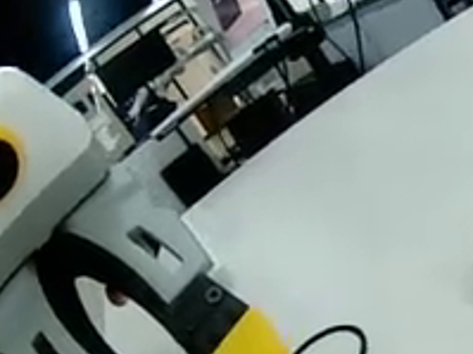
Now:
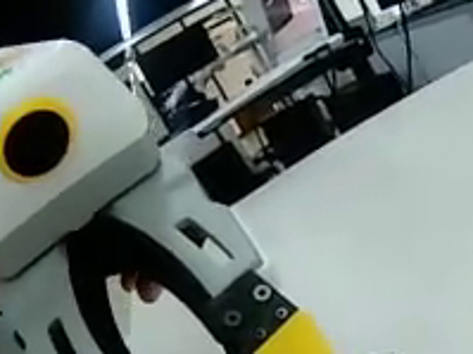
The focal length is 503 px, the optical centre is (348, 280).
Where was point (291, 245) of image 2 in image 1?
[249, 235]
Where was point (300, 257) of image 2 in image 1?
[258, 245]
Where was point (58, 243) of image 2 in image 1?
moved
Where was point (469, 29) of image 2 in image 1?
[422, 8]
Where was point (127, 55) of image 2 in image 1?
[86, 68]
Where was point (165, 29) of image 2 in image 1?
[121, 39]
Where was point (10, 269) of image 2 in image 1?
moved
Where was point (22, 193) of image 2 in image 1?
moved
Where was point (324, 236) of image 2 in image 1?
[281, 221]
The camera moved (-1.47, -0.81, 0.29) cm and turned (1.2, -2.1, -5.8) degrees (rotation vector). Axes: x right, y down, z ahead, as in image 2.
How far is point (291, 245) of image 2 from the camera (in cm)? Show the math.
Match in image 1: (249, 235)
Lens distortion: small
Corrected for the turn = (249, 235) rotated by (-1.2, 2.1, 5.8) degrees = (273, 237)
Disparity in x = 273 - 291 = -18 px
Pixels from centre = 273 - 348 = -75 px
Depth = (focal length × move right - pixels from centre × move ahead) / disparity = (503 × (-1.47) - (-75) × 0.29) / (-18) = (-739.41 - (-21.75)) / (-18) = -717.66 / (-18) = 39.9 cm
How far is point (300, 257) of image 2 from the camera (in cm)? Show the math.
Match in image 1: (258, 245)
Lens distortion: small
Corrected for the turn = (258, 245) rotated by (-1.2, 2.1, 5.8) degrees = (280, 248)
Disparity in x = 280 - 300 = -20 px
Pixels from centre = 280 - 348 = -68 px
Depth = (focal length × move right - pixels from centre × move ahead) / disparity = (503 × (-1.47) - (-68) × 0.29) / (-20) = (-739.41 - (-19.72)) / (-20) = -719.69 / (-20) = 36.0 cm
